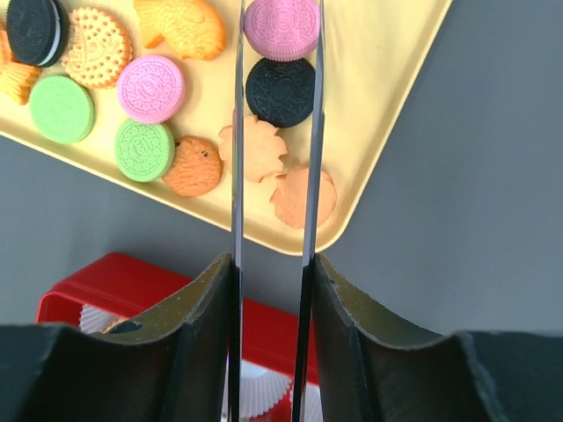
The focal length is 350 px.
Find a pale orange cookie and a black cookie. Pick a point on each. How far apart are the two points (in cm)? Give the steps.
Pale orange cookie: at (98, 52), depth ≈ 21.8 cm
Black cookie: at (280, 87), depth ≈ 21.0 cm
Difference across the image ≈ 11.9 cm
Depth difference = 21.8 - 21.0 = 0.8 cm
Straight-line distance = √(difference across the image² + depth difference²) = √(11.9² + 0.8²) = 11.9 cm
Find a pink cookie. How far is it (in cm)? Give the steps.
Pixel: (151, 83)
Opposite edges: (117, 89), (185, 89)
Apparent size = 185 - 117 = 68 px
Actual size ≈ 4.4 cm
Depth = focal length · actual size / apparent size = 350 · 4.4 / 68 = 22.6 cm
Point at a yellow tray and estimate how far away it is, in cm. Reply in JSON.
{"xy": [380, 40], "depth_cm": 21.1}
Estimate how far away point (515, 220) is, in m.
0.229
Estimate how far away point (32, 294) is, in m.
0.276
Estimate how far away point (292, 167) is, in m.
0.233
